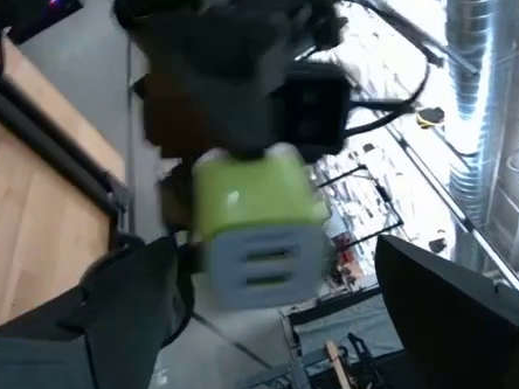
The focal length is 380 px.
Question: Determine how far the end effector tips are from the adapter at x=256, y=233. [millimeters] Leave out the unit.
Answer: 17

